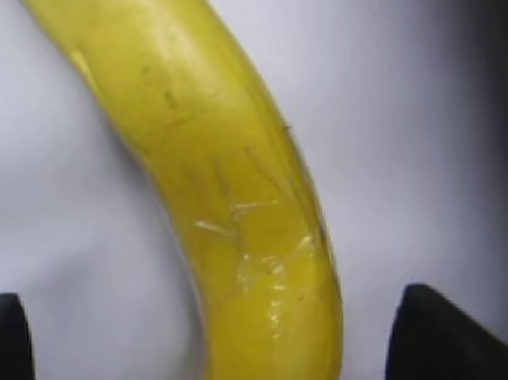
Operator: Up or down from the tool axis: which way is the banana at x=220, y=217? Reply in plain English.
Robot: Shift up.
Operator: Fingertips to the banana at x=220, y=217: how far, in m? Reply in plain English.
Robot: It's 0.024 meters.
